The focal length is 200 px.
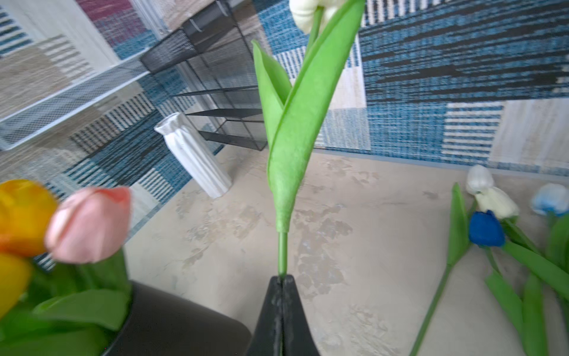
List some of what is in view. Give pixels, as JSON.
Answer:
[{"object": "cream-white tulip", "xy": [295, 123]}]

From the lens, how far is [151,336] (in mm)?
177

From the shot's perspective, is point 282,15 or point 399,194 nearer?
point 399,194

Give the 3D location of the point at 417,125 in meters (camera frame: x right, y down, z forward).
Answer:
(0.275, -0.096, 0.405)

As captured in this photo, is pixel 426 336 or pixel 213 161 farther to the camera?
pixel 213 161

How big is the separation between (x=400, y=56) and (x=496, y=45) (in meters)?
0.117

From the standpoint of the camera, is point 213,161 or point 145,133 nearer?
point 213,161

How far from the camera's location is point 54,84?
21.17 inches

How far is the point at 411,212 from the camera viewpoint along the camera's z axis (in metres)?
0.352

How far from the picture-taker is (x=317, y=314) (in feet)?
0.996

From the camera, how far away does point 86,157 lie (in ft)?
1.989

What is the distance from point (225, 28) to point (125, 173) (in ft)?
1.854

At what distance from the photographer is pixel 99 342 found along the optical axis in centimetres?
15.2

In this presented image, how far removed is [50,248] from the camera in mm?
107

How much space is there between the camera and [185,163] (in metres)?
0.542

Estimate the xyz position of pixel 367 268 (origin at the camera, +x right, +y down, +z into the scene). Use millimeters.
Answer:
(137, 138, 319)

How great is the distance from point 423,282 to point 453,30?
34.1 cm

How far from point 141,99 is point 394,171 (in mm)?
795
